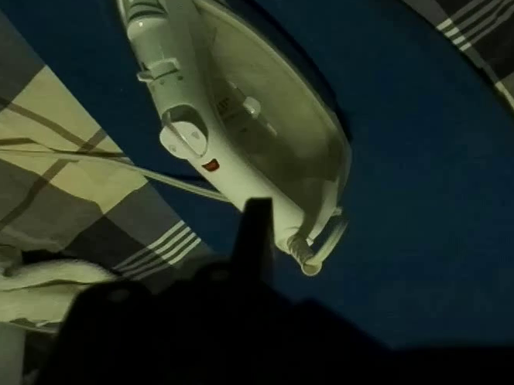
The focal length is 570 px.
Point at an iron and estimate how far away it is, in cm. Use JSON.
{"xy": [288, 138], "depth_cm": 46.0}
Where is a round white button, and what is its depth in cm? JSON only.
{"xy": [185, 141], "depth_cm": 35.8}
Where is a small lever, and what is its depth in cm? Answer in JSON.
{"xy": [159, 70], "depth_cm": 36.7}
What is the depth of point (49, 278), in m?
0.65
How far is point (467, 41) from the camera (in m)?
0.49
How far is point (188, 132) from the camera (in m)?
0.35
